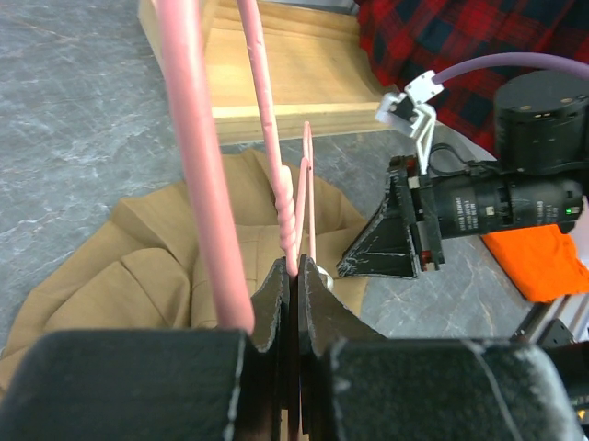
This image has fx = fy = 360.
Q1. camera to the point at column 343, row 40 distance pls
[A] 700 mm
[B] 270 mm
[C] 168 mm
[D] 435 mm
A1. [A]

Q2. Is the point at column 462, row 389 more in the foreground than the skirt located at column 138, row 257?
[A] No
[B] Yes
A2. [B]

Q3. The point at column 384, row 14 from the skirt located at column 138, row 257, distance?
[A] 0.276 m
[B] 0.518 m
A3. [B]

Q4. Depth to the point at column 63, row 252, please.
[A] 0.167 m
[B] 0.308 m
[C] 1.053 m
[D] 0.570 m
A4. [B]

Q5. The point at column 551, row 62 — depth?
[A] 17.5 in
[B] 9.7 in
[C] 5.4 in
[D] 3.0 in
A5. [B]

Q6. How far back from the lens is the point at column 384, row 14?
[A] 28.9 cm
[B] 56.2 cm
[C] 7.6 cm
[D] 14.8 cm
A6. [B]

